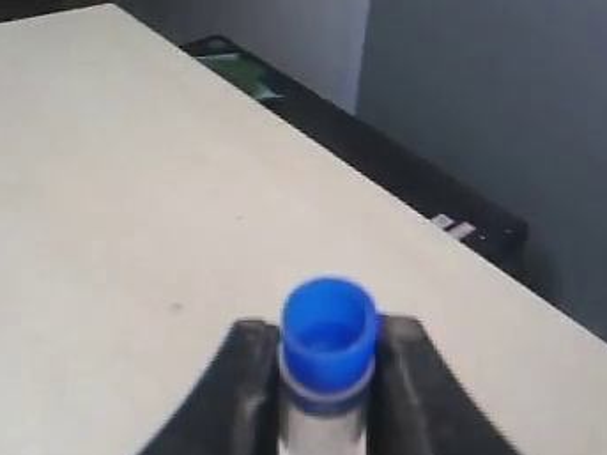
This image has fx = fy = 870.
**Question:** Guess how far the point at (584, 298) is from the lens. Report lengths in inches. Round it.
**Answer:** around 37 in

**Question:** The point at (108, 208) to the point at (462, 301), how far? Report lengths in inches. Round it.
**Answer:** around 9 in

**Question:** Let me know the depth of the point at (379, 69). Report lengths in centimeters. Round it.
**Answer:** around 108 cm

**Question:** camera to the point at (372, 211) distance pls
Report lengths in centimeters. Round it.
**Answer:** around 62 cm

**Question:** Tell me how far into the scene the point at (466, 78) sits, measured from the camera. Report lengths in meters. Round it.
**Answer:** around 0.96 m

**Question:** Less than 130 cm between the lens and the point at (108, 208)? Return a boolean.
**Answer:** true

